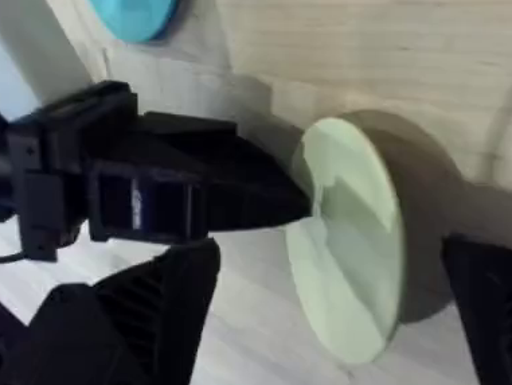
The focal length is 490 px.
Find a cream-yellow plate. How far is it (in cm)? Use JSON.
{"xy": [346, 242], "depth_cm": 23.0}
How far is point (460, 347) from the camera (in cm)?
24.0
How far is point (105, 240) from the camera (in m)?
0.224
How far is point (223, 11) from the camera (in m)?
0.277
